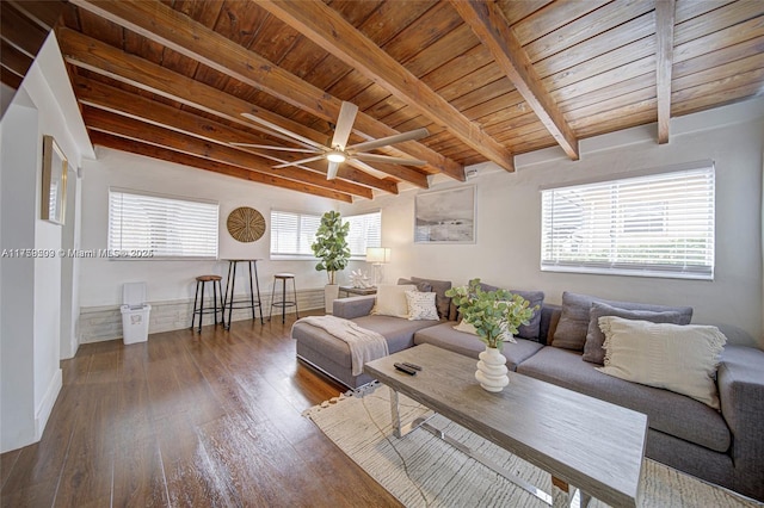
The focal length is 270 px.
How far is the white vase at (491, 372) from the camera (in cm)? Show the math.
Opposite edges: (491, 347), (491, 392)
Actual span across the view: about 26.3 cm
Apparent span = 392 - 347 = 45 px
Distance = focal length * actual span / apparent span = 270 * 26.3 / 45 = 157.8 cm
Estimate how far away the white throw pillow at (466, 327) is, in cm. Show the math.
Opposite edges: (453, 326), (476, 334)
Actual span across the view: about 26.6 cm
Apparent span = sqrt((476 - 453)^2 + (334 - 326)^2) = 24 px
Distance = focal length * actual span / apparent span = 270 * 26.6 / 24 = 299.2 cm
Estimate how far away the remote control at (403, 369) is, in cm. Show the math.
Opposite edges: (393, 364), (416, 374)
Actual span across the view: about 16.8 cm
Apparent span = sqrt((416 - 393)^2 + (374 - 364)^2) = 25 px
Distance = focal length * actual span / apparent span = 270 * 16.8 / 25 = 181.4 cm
